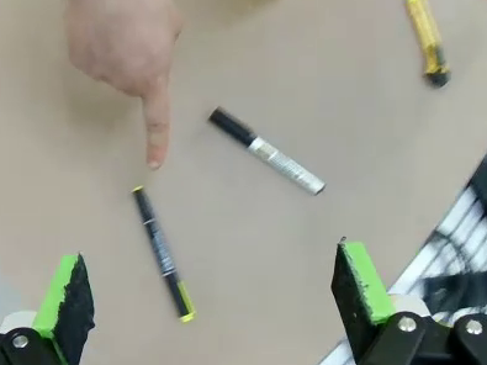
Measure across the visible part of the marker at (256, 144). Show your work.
Physical size: about 13.7 cm
Opposite edges: (212, 112), (320, 191)
Apparent size = sqrt((320 - 212)^2 + (191 - 112)^2) = 134 px
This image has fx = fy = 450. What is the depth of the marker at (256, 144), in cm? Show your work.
Depth = focal length * physical size / apparent size = 450 * 13.7 / 134 = 46.0 cm
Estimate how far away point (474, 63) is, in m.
0.544
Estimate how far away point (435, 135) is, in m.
0.494
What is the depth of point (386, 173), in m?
0.467
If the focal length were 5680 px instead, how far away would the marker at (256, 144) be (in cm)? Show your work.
Depth = focal length * physical size / apparent size = 5680 * 13.7 / 134 = 580.7 cm
